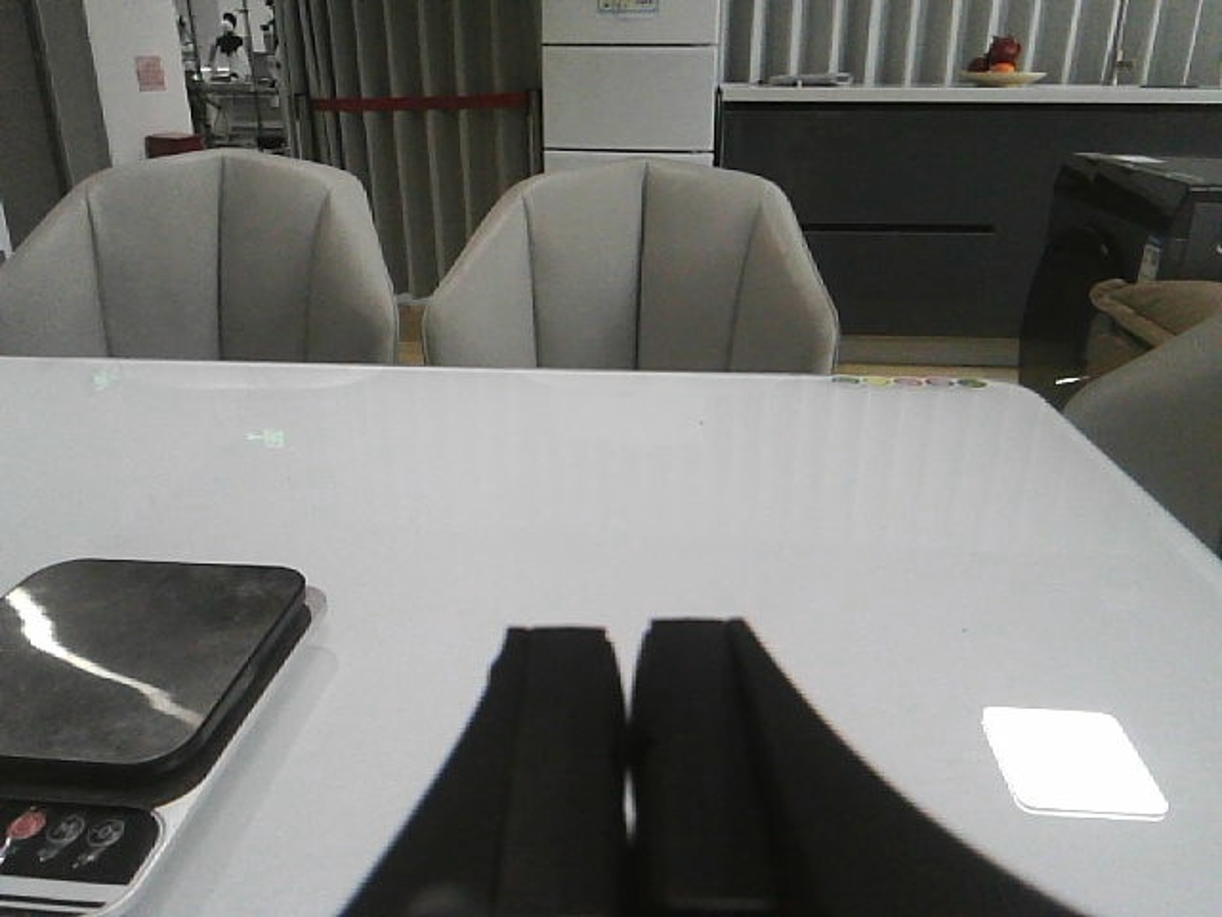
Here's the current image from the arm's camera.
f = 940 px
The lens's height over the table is 274mm.
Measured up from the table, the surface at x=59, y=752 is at 39mm.
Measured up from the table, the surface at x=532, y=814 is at 212mm.
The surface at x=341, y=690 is 0mm above the table.
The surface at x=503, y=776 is 211mm above the table.
